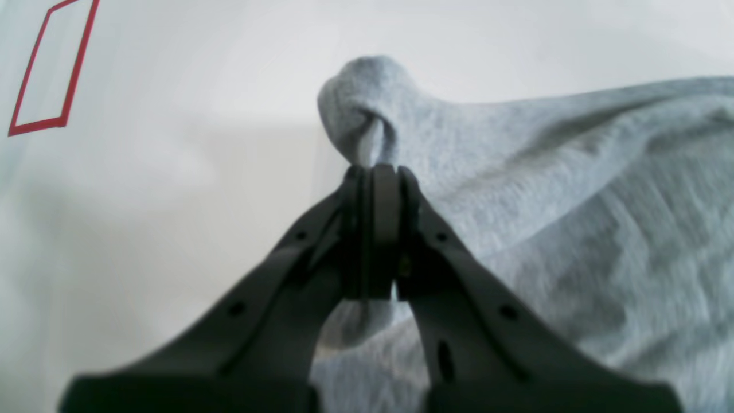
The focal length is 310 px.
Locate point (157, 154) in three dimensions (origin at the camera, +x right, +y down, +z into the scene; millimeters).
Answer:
(-181, -47, 261)

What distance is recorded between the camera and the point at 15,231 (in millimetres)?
279

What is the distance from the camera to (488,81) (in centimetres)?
22.2

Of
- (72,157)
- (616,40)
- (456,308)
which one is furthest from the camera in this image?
(72,157)

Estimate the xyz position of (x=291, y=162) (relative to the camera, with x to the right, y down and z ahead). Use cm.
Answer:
(-6.1, -3.6, 23.4)

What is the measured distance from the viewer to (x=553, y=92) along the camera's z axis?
21.3cm

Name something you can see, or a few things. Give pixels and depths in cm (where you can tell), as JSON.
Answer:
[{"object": "white bench", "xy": [144, 200], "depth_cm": 25.4}, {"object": "grey T-shirt", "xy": [573, 200]}]

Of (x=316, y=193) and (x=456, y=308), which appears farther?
(x=316, y=193)

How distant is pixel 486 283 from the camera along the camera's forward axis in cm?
6.8

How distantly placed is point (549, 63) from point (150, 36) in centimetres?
35.0

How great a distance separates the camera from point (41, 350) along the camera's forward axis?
0.246 meters

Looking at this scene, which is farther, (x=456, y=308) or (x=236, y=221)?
(x=236, y=221)

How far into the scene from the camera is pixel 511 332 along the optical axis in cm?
5.6

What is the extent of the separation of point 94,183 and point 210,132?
0.386ft

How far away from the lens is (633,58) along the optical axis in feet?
0.690

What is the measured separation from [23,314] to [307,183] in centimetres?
27.2

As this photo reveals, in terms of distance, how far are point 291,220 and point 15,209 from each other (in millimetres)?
282

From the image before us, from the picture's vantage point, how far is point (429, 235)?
0.281ft
